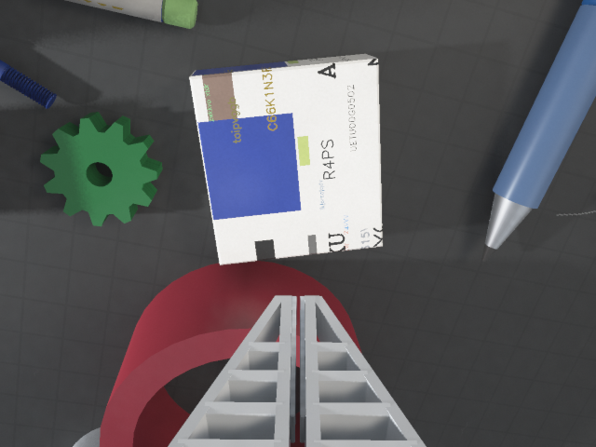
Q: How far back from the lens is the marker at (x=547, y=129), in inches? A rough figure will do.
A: Approx. 7 inches.
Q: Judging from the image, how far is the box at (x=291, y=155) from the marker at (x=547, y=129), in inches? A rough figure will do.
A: Approx. 4 inches.
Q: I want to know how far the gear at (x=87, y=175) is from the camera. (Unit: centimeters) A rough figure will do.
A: Approx. 17 centimeters.
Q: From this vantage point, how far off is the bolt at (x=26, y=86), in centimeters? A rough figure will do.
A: Approx. 17 centimeters.
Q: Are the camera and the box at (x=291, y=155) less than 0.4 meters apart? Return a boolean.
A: True
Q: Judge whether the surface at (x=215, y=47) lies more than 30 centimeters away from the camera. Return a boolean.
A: False
